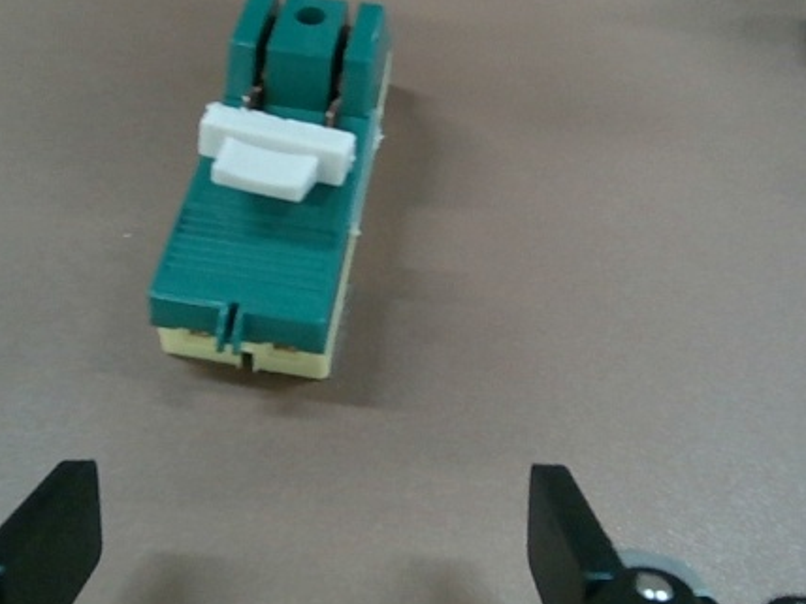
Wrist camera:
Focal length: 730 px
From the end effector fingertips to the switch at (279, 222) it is 2.7 inches.
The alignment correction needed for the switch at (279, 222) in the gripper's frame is 0.4 inches to the left and 2.4 inches up.
